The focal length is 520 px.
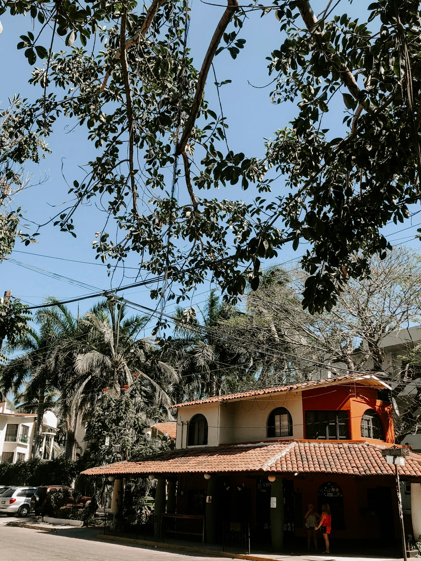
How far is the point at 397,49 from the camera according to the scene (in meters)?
4.99

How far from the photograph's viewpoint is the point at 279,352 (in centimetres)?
2675

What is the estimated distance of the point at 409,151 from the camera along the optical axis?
651cm

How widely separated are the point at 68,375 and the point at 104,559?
19135 mm

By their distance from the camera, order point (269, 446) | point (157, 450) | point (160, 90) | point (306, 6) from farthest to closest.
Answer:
point (157, 450)
point (269, 446)
point (160, 90)
point (306, 6)

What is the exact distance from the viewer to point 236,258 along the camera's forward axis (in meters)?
7.10

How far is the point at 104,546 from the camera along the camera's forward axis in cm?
1799

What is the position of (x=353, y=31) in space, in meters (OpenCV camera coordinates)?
(1.84, -3.21, 6.59)

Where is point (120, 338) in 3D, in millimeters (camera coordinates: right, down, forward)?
(-5454, 3537, 31860)

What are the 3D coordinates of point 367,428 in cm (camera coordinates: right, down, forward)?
(627, 591, 2084)

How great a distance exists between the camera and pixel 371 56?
554 cm

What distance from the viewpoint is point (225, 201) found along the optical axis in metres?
8.95

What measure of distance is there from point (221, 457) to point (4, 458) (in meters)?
38.7

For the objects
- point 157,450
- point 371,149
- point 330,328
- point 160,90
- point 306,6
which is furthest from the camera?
point 157,450

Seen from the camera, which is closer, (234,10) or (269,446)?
(234,10)

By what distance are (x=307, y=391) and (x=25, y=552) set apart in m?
11.4

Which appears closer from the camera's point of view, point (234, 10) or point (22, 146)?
point (234, 10)

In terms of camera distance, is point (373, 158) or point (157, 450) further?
point (157, 450)

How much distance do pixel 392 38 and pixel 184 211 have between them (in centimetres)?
408

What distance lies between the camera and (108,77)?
7.78 m

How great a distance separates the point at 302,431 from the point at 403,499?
729cm

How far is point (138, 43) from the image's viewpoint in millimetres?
7246

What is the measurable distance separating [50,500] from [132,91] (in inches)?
1068
